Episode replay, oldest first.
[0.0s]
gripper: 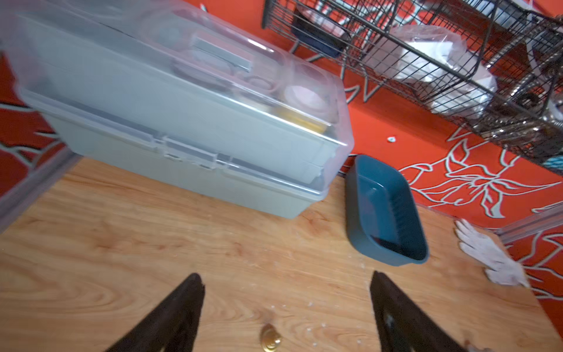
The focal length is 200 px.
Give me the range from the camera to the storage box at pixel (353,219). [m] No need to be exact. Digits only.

0.41

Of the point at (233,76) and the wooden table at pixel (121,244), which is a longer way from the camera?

wooden table at pixel (121,244)

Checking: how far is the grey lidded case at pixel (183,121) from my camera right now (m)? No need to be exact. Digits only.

0.24

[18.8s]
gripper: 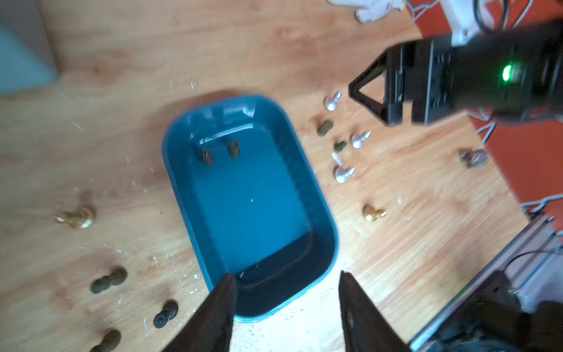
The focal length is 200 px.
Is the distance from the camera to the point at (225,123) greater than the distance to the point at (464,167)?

no

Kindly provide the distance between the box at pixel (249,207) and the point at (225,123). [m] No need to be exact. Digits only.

0.12

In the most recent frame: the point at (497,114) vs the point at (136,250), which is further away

point at (136,250)

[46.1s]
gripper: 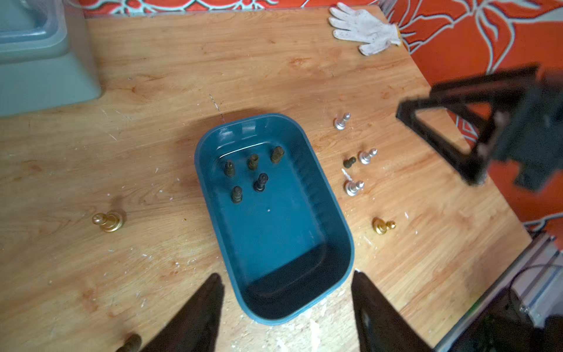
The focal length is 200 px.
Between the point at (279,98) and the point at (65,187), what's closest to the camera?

point at (65,187)

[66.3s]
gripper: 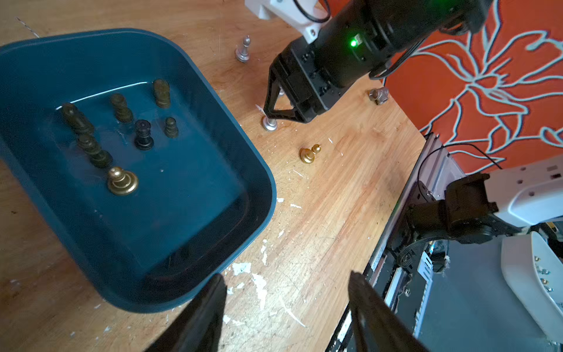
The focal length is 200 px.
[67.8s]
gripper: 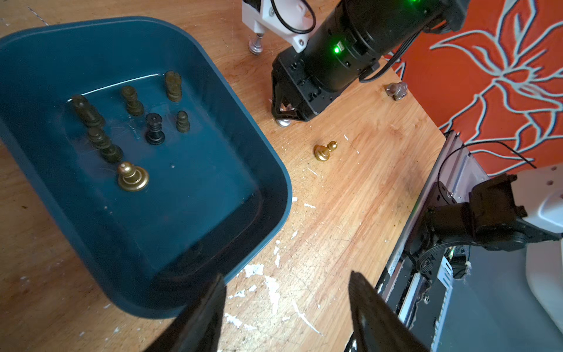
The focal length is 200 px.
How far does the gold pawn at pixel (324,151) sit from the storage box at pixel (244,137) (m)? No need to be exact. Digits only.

0.13

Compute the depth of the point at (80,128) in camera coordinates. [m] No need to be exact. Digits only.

0.20

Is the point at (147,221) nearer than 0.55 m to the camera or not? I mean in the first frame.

yes

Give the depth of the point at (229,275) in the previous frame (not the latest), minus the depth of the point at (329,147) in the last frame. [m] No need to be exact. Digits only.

-0.06

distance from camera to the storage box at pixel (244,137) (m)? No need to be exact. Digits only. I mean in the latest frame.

0.23

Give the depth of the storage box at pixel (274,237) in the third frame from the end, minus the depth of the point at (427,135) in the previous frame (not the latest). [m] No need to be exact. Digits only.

-0.28

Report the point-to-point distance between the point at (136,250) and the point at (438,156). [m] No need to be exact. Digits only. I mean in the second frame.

0.56

